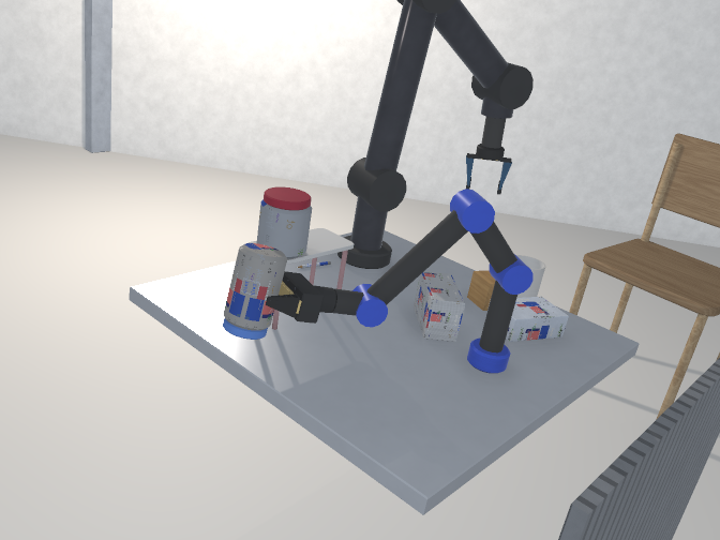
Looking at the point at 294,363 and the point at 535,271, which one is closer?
the point at 294,363

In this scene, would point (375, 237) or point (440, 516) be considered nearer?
point (375, 237)

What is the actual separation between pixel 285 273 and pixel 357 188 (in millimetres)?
432

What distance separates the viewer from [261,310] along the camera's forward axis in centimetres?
104.6

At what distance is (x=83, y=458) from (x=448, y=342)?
3.344 ft

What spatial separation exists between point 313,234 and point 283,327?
189 mm

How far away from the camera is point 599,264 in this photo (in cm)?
227.6

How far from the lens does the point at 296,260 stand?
1184 millimetres

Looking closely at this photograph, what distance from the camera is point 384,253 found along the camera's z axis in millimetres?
1540

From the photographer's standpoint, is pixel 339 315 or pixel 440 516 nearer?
pixel 339 315

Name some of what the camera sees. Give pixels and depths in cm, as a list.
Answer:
- box [536,320]: 132.7 cm
- jar [285,221]: 113.9 cm

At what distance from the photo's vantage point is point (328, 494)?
1747 mm

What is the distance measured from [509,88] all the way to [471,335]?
566 mm

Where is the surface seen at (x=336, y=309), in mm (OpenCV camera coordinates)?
(-37, 63, 1124)

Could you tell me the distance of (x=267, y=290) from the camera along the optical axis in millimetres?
1039

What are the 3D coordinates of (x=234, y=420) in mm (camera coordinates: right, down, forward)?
(-357, 427, 1956)

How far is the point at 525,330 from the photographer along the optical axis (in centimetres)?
132.6

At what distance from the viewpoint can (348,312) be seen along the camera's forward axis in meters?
1.14
